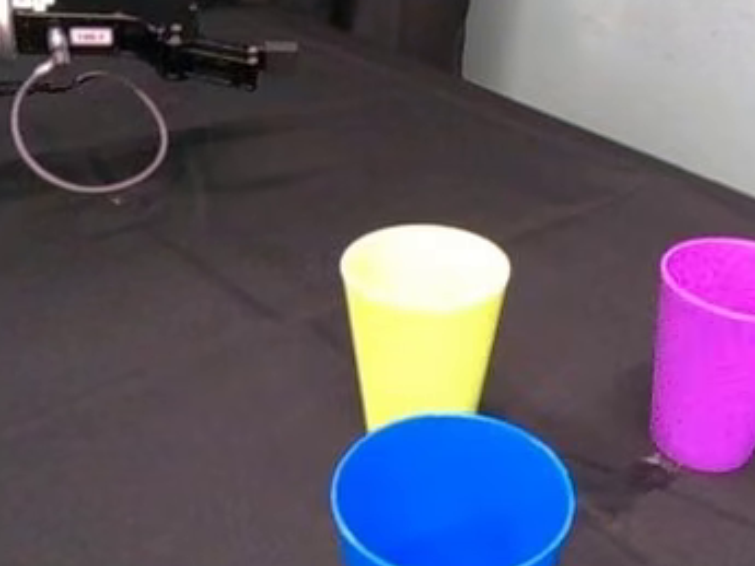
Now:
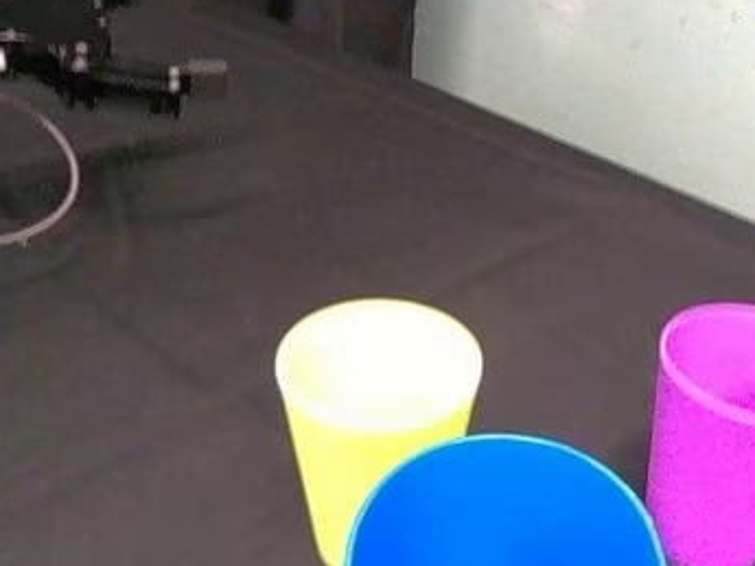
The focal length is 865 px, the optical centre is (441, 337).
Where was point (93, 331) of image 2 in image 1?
[177, 270]
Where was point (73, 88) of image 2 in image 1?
[167, 61]
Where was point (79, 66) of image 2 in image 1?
[174, 41]
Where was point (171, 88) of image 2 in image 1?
[250, 62]
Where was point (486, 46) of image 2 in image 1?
[532, 58]
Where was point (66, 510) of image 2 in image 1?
[158, 400]
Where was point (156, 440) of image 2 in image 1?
[232, 353]
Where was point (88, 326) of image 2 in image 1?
[173, 267]
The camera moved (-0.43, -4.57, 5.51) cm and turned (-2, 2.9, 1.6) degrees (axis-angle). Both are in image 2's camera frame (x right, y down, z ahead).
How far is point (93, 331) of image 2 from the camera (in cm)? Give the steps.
In image 1: (177, 270)
Lens distortion: small
With the camera's turn undone = (177, 270) rotated by (2, -2.9, -1.6) degrees = (125, 246)
Disparity in y = 246 - 331 = -85 px
Pixels from centre = 246 - 337 = -91 px
Depth = (focal length * move down - pixels from centre * move ahead) / disparity = (865 * (-4.57) - (-91) * 5.51) / (-85) = (-3953.05 - (-501.41)) / (-85) = -3451.64 / (-85) = 40.6 cm
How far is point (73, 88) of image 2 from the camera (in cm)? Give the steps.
In image 1: (167, 61)
Lens distortion: small
With the camera's turn undone = (167, 61) rotated by (2, -2.9, -1.6) degrees = (106, 31)
Disparity in y = 31 - 88 = -57 px
Pixels from centre = 31 - 337 = -306 px
Depth = (focal length * move down - pixels from centre * move ahead) / disparity = (865 * (-4.57) - (-306) * 5.51) / (-57) = (-3953.05 - (-1686.06)) / (-57) = -2266.99 / (-57) = 39.8 cm
